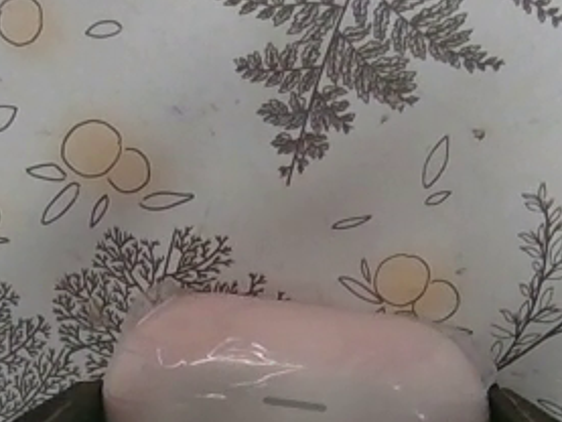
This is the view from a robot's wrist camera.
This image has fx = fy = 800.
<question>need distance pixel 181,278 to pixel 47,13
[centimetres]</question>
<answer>5</answer>
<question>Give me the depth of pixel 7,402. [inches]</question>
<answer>6</answer>
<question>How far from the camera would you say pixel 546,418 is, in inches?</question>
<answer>5</answer>
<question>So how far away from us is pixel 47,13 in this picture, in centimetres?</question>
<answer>14</answer>
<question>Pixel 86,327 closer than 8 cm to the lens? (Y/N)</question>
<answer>N</answer>
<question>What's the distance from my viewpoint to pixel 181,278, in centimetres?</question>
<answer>15</answer>
